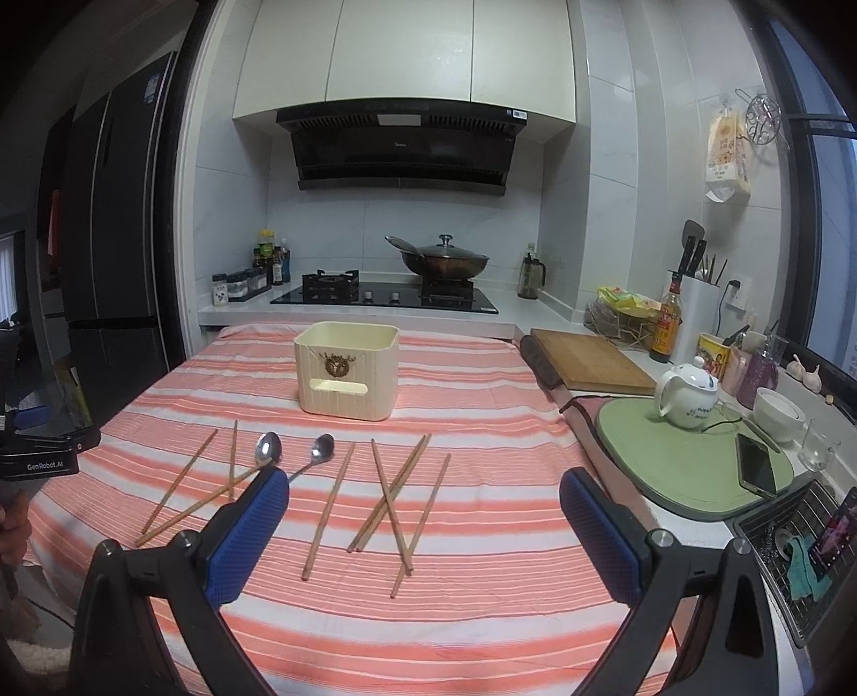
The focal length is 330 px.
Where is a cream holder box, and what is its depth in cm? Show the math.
Pixel: (348, 375)
Edges: (296, 366), (397, 374)
Size in the image = sqrt((397 - 296)^2 + (374 - 366)^2) = 101 px
Real size ≈ 16.6 cm
Depth = focal length * real size / size in the image = 330 * 16.6 / 101 = 54.2 cm
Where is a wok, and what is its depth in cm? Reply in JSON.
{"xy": [444, 263], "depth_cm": 104.1}
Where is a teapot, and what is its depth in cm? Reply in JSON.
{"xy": [688, 393], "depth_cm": 37.5}
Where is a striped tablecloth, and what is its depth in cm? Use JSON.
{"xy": [482, 615], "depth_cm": 23.4}
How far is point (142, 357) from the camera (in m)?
0.919
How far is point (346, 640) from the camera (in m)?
0.203
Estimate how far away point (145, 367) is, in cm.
93.3
